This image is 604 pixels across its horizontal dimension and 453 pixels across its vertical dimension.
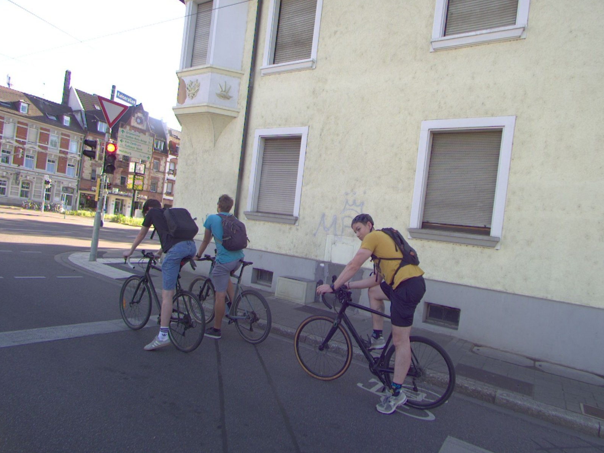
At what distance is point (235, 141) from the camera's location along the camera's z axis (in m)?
9.38

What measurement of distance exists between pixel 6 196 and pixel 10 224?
39.0 meters

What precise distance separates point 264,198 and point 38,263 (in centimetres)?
564

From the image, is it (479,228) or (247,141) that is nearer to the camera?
(479,228)

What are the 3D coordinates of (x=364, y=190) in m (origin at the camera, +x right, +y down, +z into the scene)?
(1.24, -0.68, 7.32)

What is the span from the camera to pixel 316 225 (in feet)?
25.9

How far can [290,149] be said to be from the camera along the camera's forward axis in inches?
339

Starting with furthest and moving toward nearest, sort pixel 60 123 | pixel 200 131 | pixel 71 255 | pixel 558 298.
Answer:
pixel 60 123, pixel 71 255, pixel 200 131, pixel 558 298

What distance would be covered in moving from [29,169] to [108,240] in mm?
43682

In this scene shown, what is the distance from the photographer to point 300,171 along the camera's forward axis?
8180 millimetres

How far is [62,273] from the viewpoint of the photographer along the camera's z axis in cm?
837

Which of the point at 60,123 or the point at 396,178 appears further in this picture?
the point at 60,123

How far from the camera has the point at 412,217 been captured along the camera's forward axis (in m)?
6.76

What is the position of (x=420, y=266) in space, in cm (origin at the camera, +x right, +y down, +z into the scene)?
(119, 39, 366)

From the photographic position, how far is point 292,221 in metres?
8.13

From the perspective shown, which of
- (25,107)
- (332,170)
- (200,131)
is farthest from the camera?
(25,107)

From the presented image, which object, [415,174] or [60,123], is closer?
[415,174]

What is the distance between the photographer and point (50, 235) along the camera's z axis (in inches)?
637

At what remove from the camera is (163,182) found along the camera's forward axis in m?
67.7

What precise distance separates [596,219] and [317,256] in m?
4.78

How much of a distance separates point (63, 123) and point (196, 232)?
60795 mm

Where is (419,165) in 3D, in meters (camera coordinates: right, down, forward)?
(2.14, -1.06, 6.73)

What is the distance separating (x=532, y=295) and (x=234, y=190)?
21.8 feet
